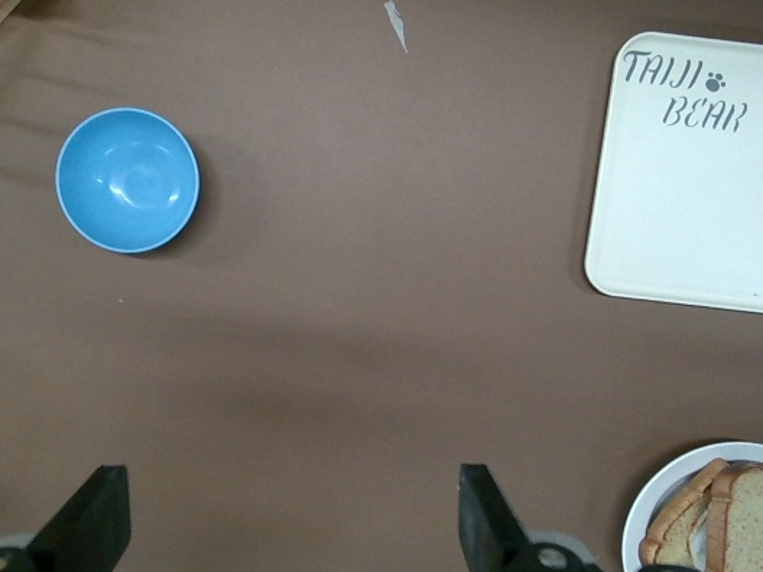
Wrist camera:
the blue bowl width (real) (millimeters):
131
